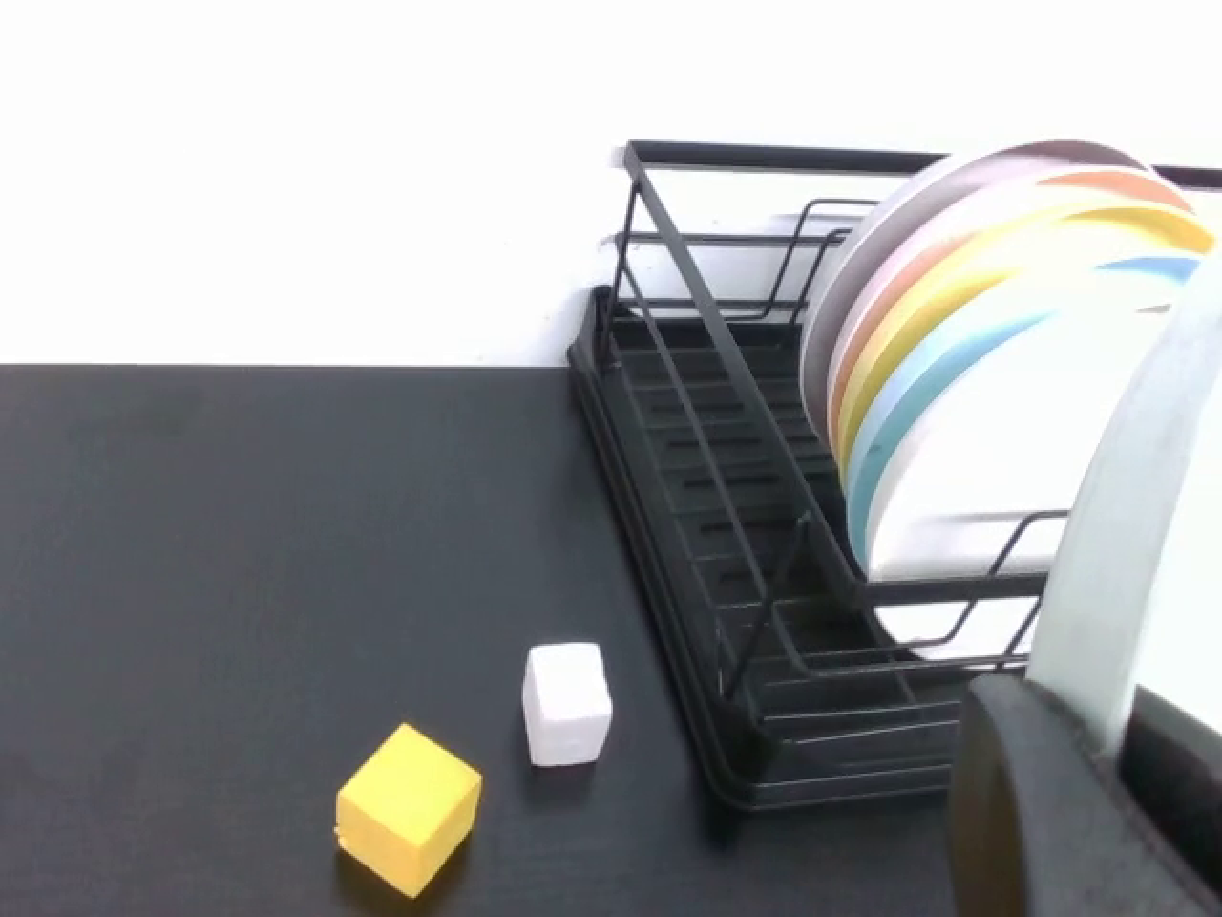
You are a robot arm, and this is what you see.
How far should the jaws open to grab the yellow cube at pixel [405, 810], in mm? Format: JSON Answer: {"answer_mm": 47}
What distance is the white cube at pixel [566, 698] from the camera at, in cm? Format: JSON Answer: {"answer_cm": 45.7}
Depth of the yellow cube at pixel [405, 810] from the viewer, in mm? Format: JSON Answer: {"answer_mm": 406}
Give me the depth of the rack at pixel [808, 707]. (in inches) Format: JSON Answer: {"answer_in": 19.8}
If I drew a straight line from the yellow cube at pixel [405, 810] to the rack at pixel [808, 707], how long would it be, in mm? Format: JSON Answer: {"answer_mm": 186}
